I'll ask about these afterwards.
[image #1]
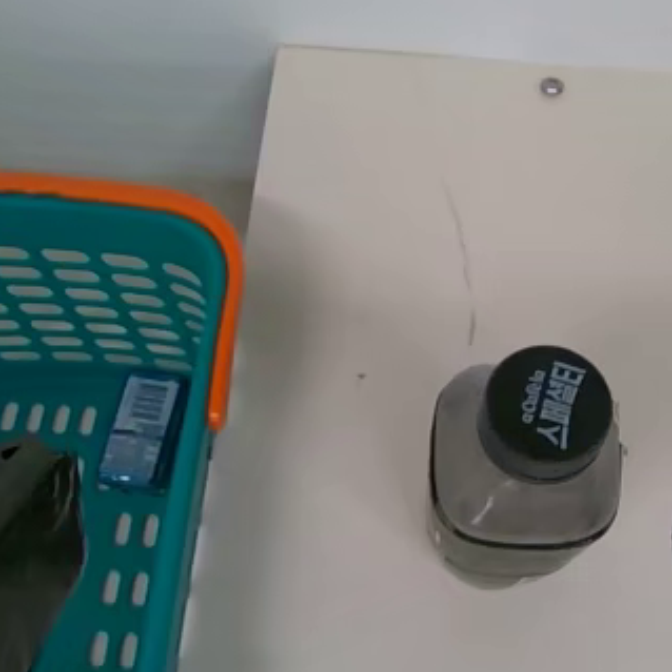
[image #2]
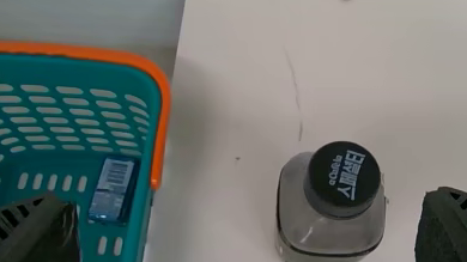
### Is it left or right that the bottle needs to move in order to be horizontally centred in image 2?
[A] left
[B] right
A

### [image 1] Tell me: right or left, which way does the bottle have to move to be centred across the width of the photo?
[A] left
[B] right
A

